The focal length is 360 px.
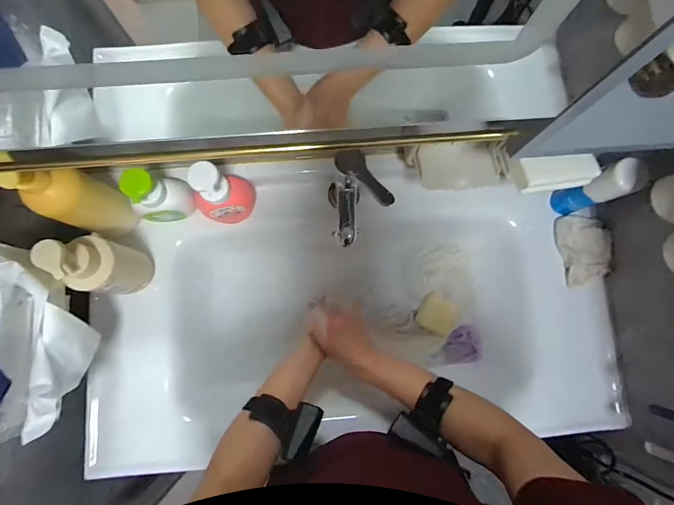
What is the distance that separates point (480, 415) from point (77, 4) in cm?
104.3

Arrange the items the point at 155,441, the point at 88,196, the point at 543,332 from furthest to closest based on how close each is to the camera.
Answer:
1. the point at 543,332
2. the point at 155,441
3. the point at 88,196

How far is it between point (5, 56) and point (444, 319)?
77.6 cm

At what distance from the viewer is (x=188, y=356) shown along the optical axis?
64.1 cm

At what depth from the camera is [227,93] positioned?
70.5cm

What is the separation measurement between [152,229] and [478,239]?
23.63 inches

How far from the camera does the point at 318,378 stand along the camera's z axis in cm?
66.6

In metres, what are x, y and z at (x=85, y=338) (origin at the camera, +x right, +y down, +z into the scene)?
(-0.349, 0.120, 0.497)

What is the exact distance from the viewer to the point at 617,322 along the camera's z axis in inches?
24.94

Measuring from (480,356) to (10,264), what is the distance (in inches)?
29.30

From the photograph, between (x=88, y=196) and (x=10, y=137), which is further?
(x=88, y=196)

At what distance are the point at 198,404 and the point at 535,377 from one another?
60.4 cm

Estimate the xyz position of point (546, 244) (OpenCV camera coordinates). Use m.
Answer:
(0.384, -0.015, 0.659)

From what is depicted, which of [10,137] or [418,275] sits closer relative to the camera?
[10,137]

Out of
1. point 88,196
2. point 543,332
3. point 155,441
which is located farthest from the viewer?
point 543,332

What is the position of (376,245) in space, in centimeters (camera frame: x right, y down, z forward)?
(8.5, -1.5, 76.1)

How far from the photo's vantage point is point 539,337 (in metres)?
0.66

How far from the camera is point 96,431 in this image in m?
0.57

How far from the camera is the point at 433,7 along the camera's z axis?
0.53 metres

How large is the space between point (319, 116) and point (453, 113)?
34.4cm

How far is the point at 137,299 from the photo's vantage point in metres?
0.61

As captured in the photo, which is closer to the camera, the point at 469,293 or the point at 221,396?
the point at 221,396

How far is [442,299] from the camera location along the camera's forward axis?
0.73m
